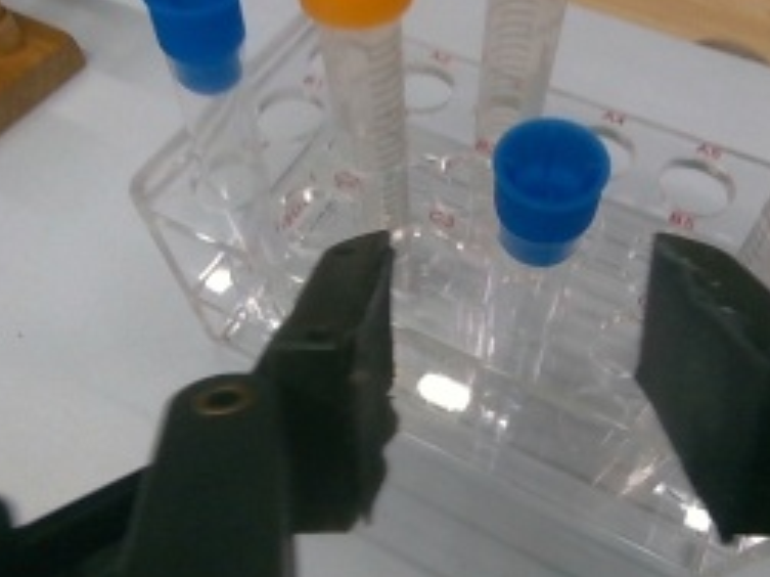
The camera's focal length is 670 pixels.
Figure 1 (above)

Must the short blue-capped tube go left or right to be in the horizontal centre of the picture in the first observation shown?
left
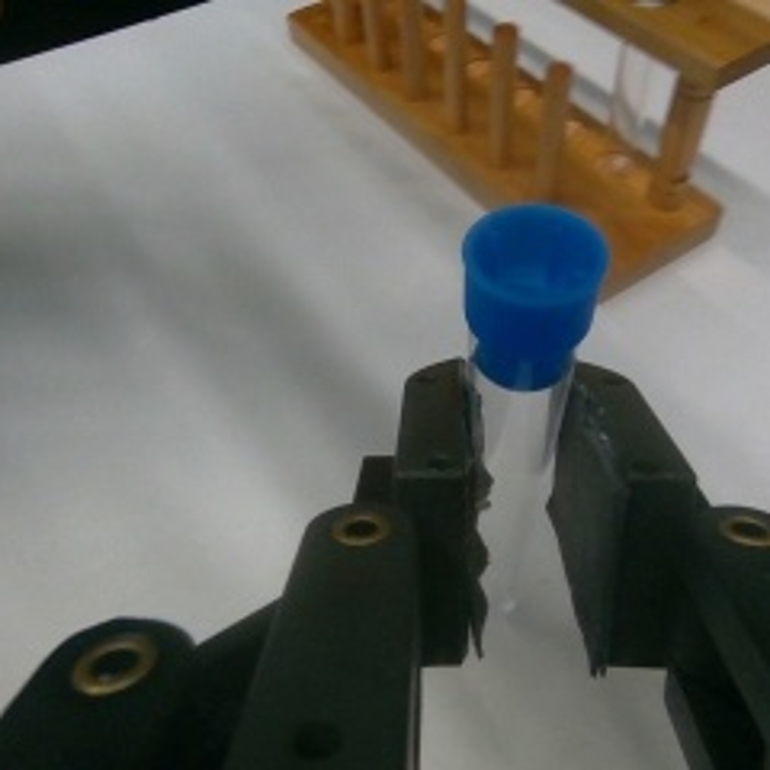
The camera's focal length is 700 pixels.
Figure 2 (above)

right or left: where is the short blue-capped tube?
right
